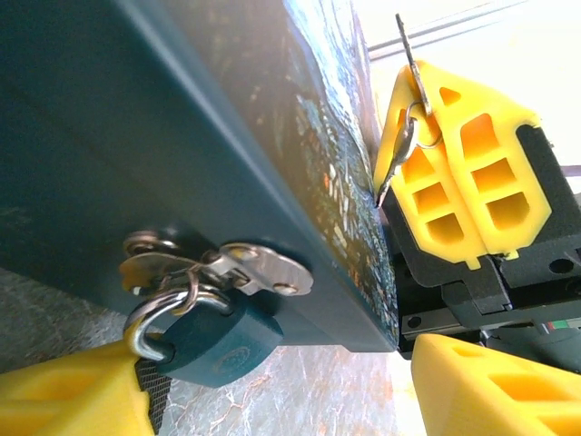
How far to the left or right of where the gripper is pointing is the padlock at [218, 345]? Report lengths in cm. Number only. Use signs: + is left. 1.6
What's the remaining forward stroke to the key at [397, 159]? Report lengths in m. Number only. 0.038
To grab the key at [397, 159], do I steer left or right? right
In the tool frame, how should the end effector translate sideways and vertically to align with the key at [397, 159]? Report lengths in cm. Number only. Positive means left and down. (-3.2, -4.1)
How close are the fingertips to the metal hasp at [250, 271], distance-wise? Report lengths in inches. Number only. 1.6
